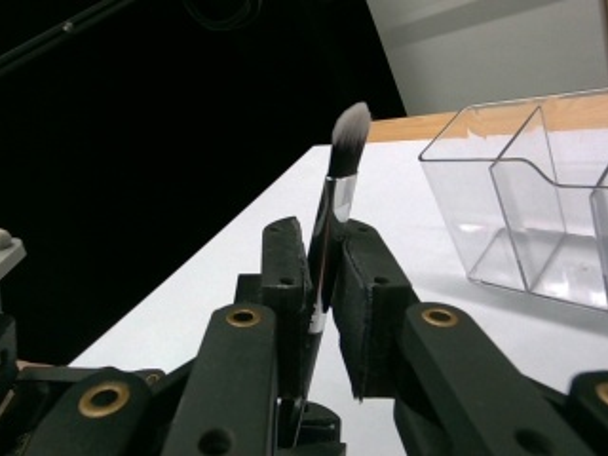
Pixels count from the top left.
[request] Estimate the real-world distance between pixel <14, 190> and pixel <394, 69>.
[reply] 53.2 inches
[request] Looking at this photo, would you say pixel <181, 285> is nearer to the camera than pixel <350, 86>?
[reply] yep
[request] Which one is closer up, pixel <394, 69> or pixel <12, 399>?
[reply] pixel <12, 399>
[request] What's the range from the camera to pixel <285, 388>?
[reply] 3.5 inches
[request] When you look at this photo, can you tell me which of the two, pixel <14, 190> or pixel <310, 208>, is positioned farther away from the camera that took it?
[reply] pixel <14, 190>
